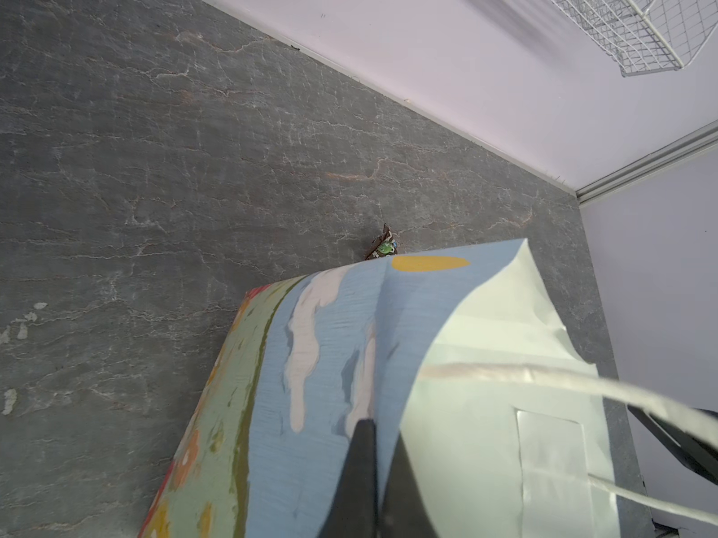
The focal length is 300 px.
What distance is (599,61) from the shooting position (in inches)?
19.56

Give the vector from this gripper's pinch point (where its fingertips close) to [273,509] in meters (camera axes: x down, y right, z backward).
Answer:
(0.022, -0.030, -0.002)

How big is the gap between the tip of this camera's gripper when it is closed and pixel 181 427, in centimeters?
26.0

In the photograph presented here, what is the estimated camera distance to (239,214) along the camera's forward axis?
35.6cm

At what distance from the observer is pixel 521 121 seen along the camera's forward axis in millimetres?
612

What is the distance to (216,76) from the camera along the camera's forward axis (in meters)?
0.391

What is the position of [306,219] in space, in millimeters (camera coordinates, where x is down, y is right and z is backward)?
(-60, -67, -394)

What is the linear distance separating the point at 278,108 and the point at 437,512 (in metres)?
0.448

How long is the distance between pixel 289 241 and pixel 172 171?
0.142m

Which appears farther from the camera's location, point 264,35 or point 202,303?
point 264,35

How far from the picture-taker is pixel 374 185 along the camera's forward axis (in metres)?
0.463

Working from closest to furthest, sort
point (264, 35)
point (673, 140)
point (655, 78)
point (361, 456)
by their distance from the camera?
point (361, 456), point (264, 35), point (655, 78), point (673, 140)

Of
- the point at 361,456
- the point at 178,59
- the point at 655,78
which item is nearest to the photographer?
the point at 361,456

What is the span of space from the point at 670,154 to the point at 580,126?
23.5cm

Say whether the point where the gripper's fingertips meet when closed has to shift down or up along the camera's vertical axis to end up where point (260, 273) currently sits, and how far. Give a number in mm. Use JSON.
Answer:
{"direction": "up", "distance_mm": 45}

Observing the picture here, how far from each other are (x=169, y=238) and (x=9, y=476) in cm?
20.0

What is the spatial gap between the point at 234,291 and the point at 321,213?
0.481 feet

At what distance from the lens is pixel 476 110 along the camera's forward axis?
1.949 feet

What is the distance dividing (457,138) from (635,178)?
0.476m

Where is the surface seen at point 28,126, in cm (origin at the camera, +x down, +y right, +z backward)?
(-12.4, -30.6, -28.9)

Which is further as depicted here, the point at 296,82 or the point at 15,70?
the point at 296,82

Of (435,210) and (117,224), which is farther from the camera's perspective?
(435,210)

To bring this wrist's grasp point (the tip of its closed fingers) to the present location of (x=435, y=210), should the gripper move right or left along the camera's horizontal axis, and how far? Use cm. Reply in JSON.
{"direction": "right", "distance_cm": 12.8}

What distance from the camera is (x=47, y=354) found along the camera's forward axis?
0.254 metres

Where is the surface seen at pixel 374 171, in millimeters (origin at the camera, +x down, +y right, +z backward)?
(-143, 24, -471)

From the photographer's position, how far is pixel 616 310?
69.3cm

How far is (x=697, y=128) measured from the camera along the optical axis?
0.604 meters
